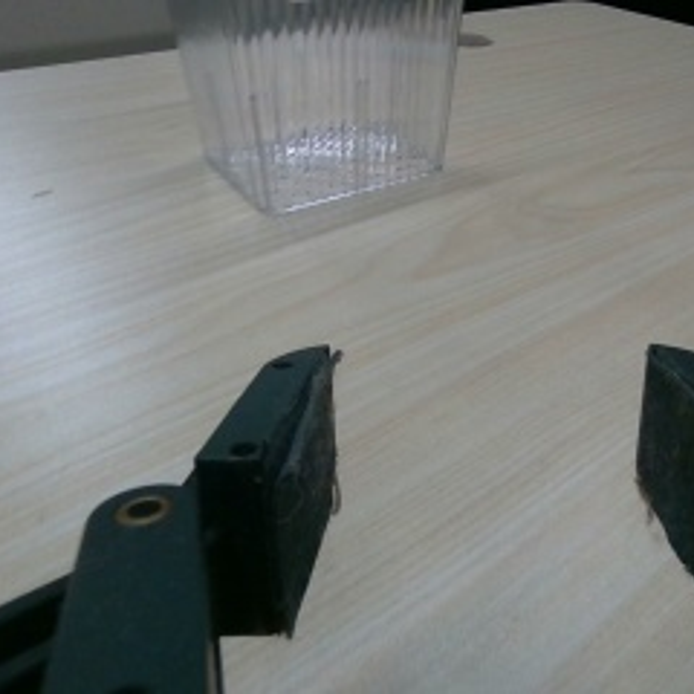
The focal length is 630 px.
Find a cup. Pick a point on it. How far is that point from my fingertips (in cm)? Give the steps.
Where the fingertips would meet: pixel (493, 388), depth: about 11.4 cm
Cup: pixel (319, 76), depth: about 24.9 cm
Forward = object depth - fingertip depth = 24.9 - 11.4 = 13.5 cm
Right of the fingertips: about -5.7 cm
Down from the fingertips: about -11.5 cm
Total distance = sqrt(forward^2 + right^2 + down^2) = sqrt(13.5^2 + (-5.7)^2 + (-11.5)^2) = 18.6 cm
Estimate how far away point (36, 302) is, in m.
0.216
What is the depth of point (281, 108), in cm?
24.8
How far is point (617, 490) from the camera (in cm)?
16.8
